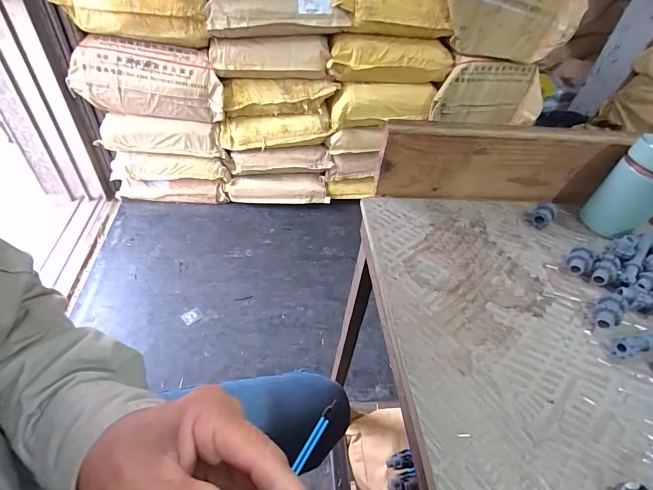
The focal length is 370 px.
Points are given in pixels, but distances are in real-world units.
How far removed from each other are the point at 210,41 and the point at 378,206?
1.010 meters

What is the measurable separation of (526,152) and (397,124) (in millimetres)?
164

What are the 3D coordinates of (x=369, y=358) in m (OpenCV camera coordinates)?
(0.133, 0.347, 1.130)

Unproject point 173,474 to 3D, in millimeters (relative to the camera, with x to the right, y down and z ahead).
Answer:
(-67, 101, 162)

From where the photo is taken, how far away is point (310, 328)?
1174 mm

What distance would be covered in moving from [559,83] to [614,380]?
236.8 centimetres

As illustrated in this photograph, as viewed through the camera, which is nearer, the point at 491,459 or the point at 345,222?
the point at 491,459

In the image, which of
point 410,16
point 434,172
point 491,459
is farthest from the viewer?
point 410,16

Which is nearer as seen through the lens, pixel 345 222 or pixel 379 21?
pixel 379 21

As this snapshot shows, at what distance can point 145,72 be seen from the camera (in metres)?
1.156

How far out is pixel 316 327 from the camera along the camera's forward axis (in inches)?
46.42

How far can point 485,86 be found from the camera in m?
1.309

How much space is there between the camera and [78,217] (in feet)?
4.796

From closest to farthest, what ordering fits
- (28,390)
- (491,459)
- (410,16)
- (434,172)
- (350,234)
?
(28,390) < (491,459) < (434,172) < (410,16) < (350,234)

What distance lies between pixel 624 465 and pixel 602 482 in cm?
2.5

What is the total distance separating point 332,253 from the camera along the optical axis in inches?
54.84

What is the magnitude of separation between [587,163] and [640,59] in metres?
1.831

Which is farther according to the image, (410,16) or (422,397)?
(410,16)

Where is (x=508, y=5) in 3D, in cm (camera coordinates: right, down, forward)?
(55.3, -72.8, 112.0)

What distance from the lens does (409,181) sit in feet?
1.513

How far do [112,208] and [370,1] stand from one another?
118.0 centimetres

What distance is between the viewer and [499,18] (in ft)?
3.763

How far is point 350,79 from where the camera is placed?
128.9 centimetres
